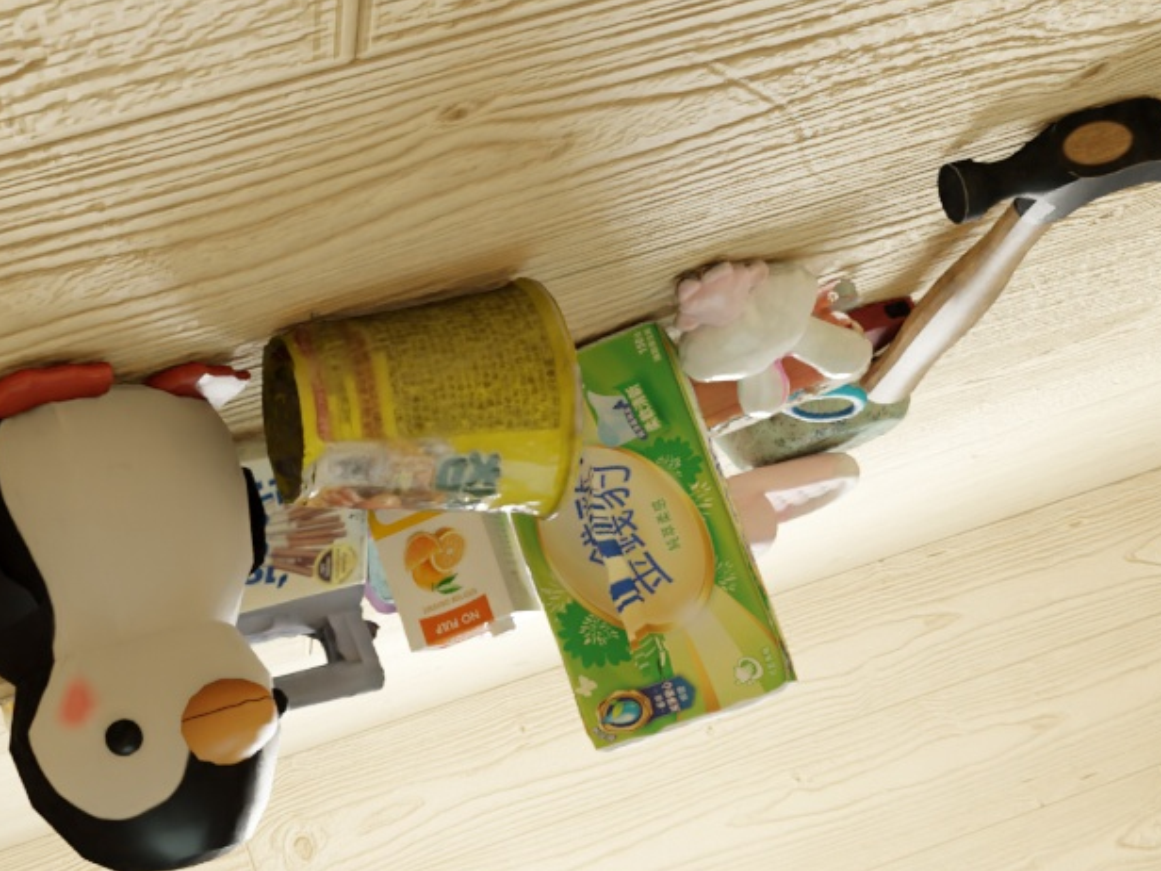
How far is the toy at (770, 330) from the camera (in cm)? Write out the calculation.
Opposite edges: (672, 337), (868, 337)
Real size ≈ 9.4 cm
Size in the image = 868 - 672 = 196 px
Focal length ≈ 1730 px
Depth = focal length · real size / size in the image = 1730 · 9.4 / 196 = 83.0 cm
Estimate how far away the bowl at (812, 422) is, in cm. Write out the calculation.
Opposite edges: (720, 450), (906, 400)
Real size ≈ 13.4 cm
Size in the image = √((906 - 720)² + (450 - 400)²) = 193 px
Depth = focal length · real size / size in the image = 1730 · 13.4 / 193 = 120.1 cm
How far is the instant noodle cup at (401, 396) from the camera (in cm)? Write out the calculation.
Opposite edges: (261, 396), (579, 396)
Real size ≈ 12.6 cm
Size in the image = 579 - 261 = 318 px
Depth = focal length · real size / size in the image = 1730 · 12.6 / 318 = 68.5 cm
